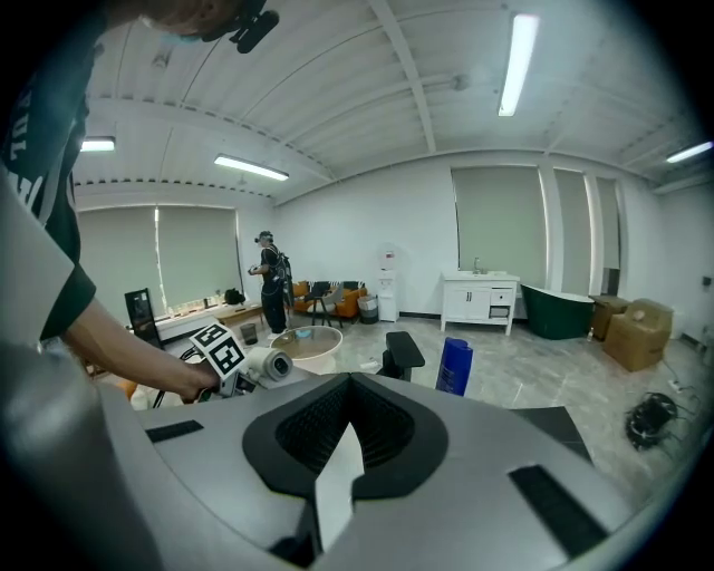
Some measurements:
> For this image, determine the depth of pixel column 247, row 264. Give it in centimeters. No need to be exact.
About 338cm
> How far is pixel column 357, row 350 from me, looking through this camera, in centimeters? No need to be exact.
About 191cm
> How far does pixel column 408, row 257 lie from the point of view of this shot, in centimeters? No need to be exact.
About 260cm
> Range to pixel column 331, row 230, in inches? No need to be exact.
About 124in
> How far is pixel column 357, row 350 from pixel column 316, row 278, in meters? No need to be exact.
About 2.06m
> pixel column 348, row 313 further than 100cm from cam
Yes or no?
Yes
